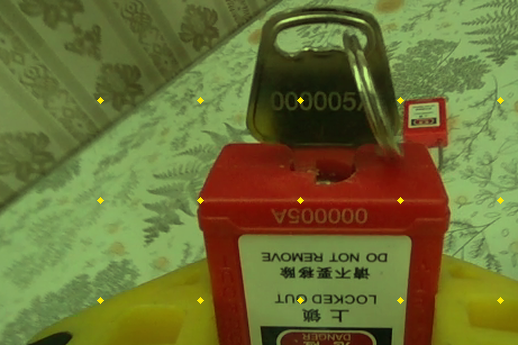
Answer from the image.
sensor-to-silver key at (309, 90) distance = 7 cm.
